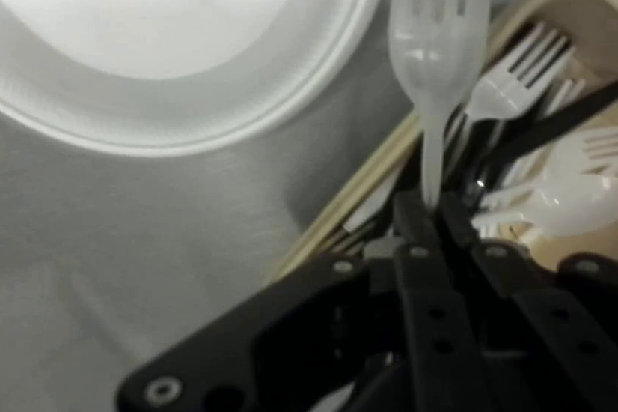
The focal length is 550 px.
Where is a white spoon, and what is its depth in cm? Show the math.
Pixel: (577, 203)
Edges: (549, 179), (559, 236)
Size in the image = sqrt((559 - 549)^2 + (236 - 179)^2) = 58 px
Real size: about 3.1 cm
Distance = focal length * real size / size in the image = 550 * 3.1 / 58 = 29.4 cm
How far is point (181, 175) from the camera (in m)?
0.307
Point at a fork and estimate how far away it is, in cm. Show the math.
Pixel: (437, 19)
Edges: (389, 43), (484, 52)
Size in the image = sqrt((484 - 389)^2 + (52 - 43)^2) = 95 px
Real size: about 2.7 cm
Distance = focal length * real size / size in the image = 550 * 2.7 / 95 = 15.6 cm
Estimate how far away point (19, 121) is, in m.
0.259
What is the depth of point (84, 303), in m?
0.358
